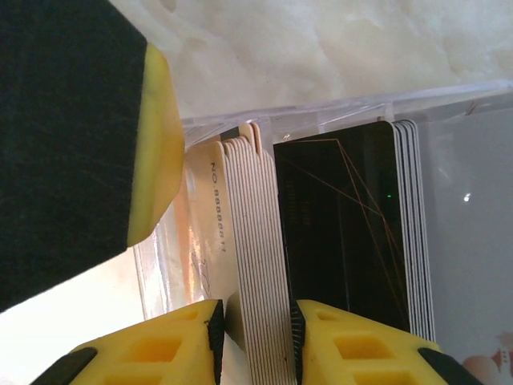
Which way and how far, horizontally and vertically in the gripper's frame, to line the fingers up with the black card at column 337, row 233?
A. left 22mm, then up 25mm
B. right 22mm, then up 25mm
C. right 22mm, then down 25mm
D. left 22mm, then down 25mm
B
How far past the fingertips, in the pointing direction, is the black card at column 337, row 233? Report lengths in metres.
0.005m
